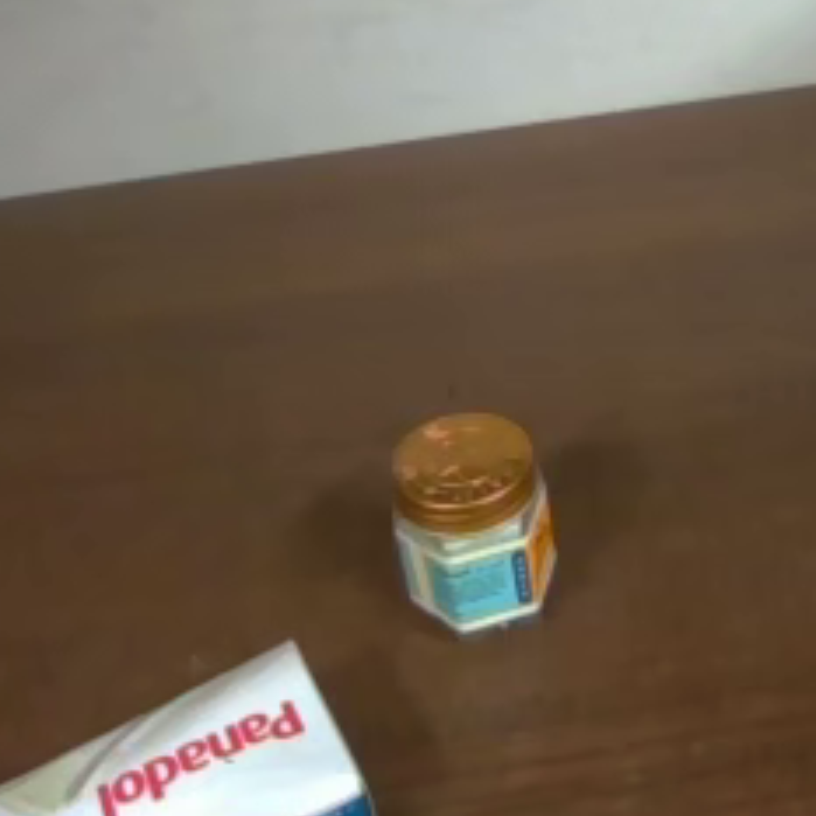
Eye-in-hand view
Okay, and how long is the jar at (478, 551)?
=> 6.1 cm
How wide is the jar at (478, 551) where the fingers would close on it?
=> 4.3 cm
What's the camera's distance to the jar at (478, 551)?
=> 30.8 cm
